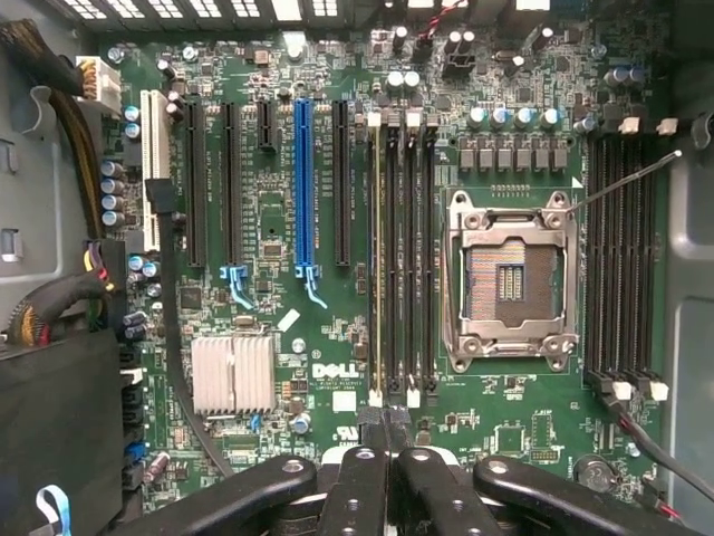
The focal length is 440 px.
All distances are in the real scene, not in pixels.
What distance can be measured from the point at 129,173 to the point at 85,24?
8.1 centimetres

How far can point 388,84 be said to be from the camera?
24.1 centimetres

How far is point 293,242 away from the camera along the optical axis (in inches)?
9.88

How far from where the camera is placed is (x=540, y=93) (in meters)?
0.247

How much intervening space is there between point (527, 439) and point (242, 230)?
0.674 feet

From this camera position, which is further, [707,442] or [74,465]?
[707,442]

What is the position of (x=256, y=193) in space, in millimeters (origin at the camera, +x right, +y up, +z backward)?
(-57, 45, -250)

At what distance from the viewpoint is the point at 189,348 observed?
0.834ft

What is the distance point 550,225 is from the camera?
243mm

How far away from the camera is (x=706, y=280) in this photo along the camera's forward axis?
0.744ft

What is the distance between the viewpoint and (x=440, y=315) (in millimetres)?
251

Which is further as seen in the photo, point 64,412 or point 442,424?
point 442,424

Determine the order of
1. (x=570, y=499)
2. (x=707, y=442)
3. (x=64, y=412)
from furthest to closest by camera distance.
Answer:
(x=707, y=442)
(x=64, y=412)
(x=570, y=499)

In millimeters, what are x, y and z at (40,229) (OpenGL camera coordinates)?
(-153, 21, -211)

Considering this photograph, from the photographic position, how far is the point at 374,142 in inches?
8.87

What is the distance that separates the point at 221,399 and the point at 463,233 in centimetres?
16.4

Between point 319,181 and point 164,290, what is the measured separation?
0.344 ft

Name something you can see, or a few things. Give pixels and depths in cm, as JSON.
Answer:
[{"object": "ram", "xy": [376, 257], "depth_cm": 24.8}, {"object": "cpu socket", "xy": [510, 274], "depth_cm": 24.9}]
